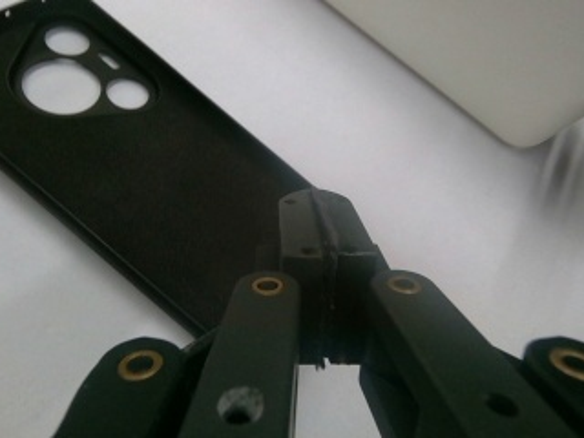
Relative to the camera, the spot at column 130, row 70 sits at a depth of 172 millimetres.
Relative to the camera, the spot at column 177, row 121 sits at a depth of 167 millimetres.
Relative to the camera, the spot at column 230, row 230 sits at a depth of 151 millimetres.
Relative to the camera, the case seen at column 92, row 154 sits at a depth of 145 millimetres.
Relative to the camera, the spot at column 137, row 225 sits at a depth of 140 millimetres.
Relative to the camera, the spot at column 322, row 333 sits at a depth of 81 millimetres.
